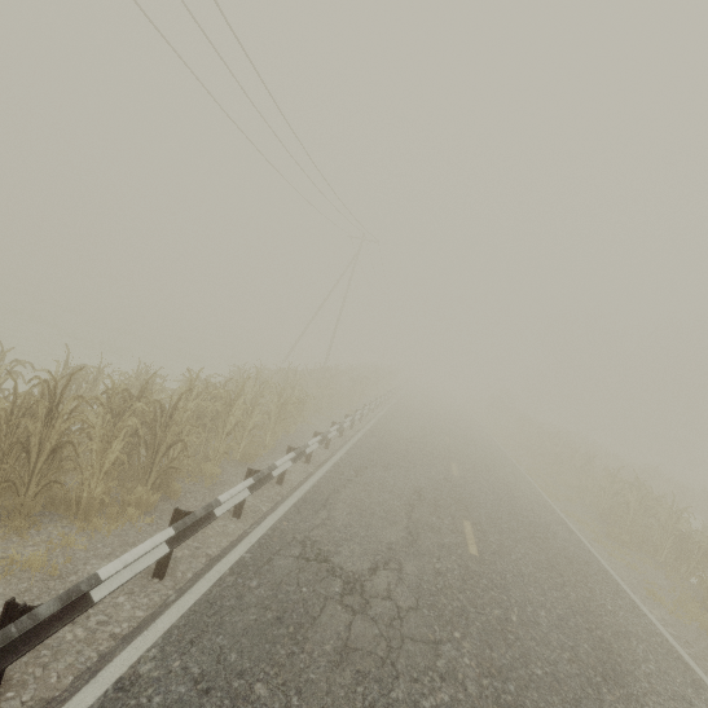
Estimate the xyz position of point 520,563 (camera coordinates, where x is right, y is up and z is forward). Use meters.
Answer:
(3.36, -4.19, 8.35)

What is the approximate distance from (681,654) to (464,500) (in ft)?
16.8

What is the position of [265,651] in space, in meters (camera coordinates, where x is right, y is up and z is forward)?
(-0.88, -3.02, 4.36)

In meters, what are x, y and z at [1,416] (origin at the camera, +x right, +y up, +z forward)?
(-4.45, -0.79, 5.45)

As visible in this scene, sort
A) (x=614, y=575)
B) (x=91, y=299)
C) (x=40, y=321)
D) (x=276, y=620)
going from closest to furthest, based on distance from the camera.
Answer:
(x=276, y=620)
(x=614, y=575)
(x=40, y=321)
(x=91, y=299)

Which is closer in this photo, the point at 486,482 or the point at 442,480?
the point at 442,480

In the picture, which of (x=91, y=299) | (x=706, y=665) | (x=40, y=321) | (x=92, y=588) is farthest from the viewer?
(x=91, y=299)

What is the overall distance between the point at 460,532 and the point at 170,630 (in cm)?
628

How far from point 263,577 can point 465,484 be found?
348 inches

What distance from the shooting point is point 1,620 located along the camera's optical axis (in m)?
3.21

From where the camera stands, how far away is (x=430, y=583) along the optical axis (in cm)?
655

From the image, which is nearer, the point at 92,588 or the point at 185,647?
the point at 92,588

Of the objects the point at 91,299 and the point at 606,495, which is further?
the point at 91,299

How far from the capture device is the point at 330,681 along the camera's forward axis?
4.20m

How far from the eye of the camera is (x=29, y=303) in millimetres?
27328

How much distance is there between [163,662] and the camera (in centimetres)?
396

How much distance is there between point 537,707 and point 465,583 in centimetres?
224

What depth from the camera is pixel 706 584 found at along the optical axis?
10.1 meters

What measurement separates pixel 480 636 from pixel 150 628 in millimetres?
4045

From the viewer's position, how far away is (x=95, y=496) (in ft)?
19.7
